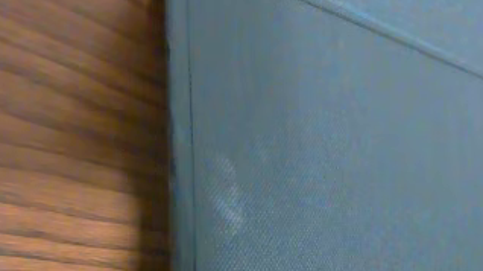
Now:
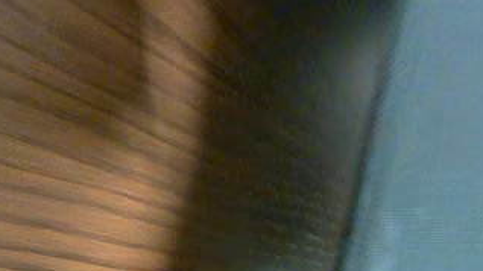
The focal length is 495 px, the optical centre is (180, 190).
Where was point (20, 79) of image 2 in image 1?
out of view
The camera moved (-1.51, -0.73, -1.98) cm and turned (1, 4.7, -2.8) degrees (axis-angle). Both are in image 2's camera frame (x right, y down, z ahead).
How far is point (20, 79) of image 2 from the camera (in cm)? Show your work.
In image 1: out of view, so can't triangulate
Depth ≈ 10.4 cm
